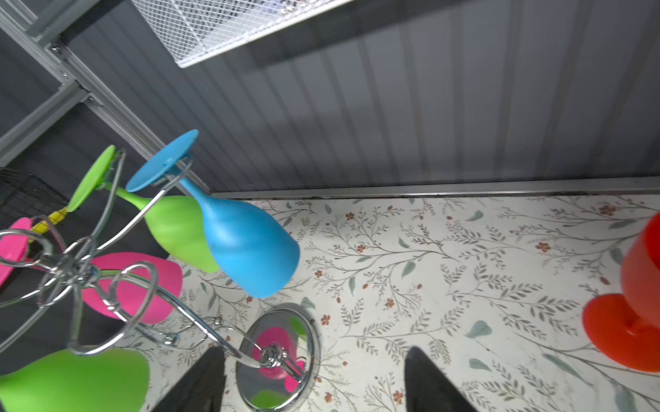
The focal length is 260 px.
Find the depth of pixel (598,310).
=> 32.3 cm
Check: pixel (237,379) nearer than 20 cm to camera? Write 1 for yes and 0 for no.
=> 0
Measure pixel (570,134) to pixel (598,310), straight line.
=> 21.7 cm
